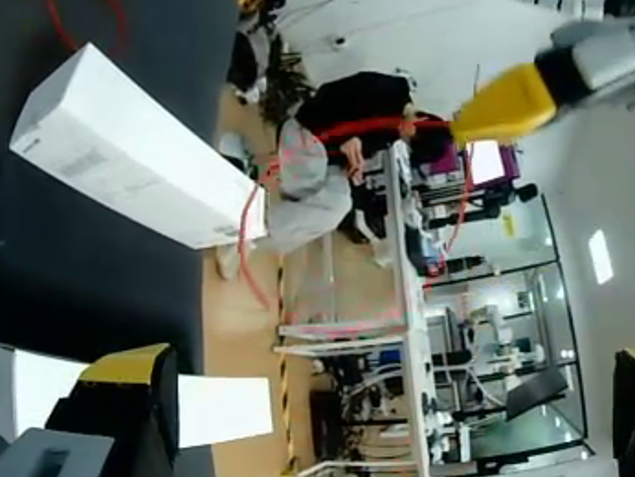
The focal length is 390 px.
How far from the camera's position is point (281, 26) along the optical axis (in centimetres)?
254.0

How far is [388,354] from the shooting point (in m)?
3.138

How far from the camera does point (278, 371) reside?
2010mm

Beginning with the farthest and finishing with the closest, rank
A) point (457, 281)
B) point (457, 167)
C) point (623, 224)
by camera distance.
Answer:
point (457, 281)
point (623, 224)
point (457, 167)

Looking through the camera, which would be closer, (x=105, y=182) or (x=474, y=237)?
(x=105, y=182)

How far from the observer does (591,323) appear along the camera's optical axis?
167.37 inches

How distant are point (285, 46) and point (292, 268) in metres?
1.680

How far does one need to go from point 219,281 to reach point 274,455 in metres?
0.928

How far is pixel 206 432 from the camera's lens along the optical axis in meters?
0.297

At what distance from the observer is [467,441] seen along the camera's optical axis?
1821 mm

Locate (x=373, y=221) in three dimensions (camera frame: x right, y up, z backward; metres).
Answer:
(0.482, 0.150, -3.324)

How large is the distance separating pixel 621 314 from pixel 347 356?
307.0 centimetres

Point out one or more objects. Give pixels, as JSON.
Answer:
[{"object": "red strap", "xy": [375, 123]}]

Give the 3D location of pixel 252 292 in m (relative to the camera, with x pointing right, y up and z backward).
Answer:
(-0.338, -0.278, -1.959)

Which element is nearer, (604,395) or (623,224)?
(623,224)

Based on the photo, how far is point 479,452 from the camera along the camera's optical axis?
194.44 inches

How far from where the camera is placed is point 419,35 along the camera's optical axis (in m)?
2.629

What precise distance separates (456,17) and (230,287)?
2439 millimetres
